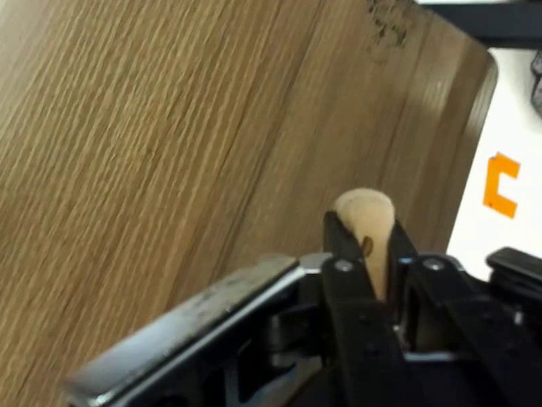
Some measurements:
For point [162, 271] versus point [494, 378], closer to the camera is point [494, 378].
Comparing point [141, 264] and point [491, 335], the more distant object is point [141, 264].
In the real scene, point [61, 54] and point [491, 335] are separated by 224 mm, point to point.
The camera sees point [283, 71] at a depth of 281 mm.
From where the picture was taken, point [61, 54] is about 237 mm away.
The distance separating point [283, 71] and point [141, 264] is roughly 132 mm.
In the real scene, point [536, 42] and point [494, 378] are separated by 248 mm, point to point.
